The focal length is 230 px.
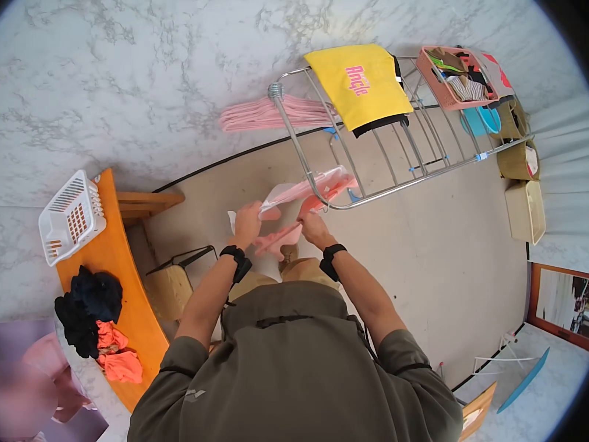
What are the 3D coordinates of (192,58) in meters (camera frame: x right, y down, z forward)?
(-0.266, -0.456, 0.458)

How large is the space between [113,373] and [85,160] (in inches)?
34.23

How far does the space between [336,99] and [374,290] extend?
0.52 metres

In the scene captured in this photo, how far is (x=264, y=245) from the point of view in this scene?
738 mm

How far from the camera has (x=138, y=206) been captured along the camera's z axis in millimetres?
1167

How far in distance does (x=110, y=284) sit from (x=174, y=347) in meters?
0.66

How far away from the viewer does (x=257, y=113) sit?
686mm

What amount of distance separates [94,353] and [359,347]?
1.01 meters

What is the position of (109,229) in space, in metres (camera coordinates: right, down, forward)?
(-0.682, 0.027, 0.634)

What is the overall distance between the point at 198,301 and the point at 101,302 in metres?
0.60

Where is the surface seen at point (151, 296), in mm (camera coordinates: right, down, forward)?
(-715, 382, 933)

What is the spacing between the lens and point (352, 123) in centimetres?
59.4

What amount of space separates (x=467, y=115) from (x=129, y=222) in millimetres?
1877

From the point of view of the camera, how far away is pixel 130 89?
0.44 metres

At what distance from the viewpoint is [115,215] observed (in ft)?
2.08

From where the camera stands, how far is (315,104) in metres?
0.72

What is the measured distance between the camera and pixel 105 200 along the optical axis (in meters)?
0.62

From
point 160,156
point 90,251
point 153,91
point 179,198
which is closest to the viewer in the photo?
point 153,91

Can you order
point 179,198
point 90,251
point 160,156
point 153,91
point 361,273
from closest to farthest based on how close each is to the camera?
point 361,273
point 153,91
point 90,251
point 160,156
point 179,198

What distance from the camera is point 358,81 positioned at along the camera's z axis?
570mm

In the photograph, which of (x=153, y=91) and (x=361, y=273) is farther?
(x=153, y=91)

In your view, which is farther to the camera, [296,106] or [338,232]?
[338,232]

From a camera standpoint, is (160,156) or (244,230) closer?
(244,230)
